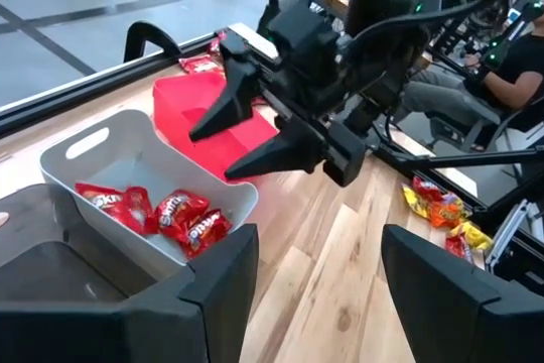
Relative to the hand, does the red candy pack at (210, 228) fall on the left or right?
left

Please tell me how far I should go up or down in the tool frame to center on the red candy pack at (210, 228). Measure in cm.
down by 12.5

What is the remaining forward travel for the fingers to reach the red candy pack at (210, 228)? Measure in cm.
24.8

